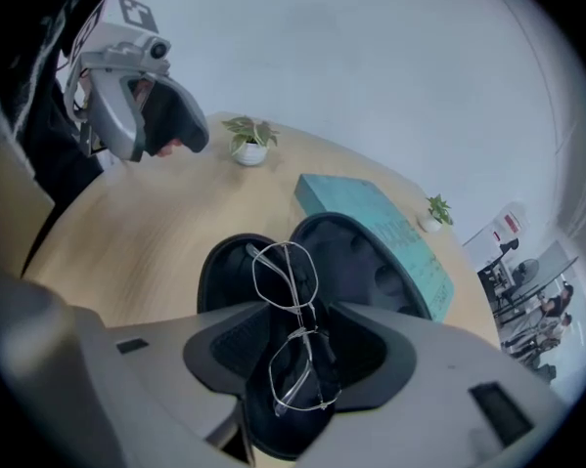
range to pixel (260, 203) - 7.7 inches.
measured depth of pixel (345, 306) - 3.5 inches.
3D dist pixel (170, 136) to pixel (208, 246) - 5.0 inches.
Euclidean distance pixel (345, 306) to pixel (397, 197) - 16.6 inches.
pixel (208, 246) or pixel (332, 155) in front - Pixel (208, 246).
